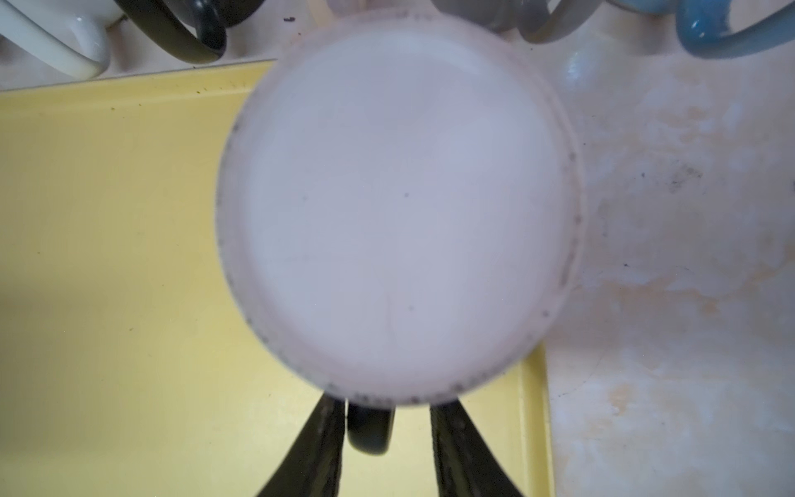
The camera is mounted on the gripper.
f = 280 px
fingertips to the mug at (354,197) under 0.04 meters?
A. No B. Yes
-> A
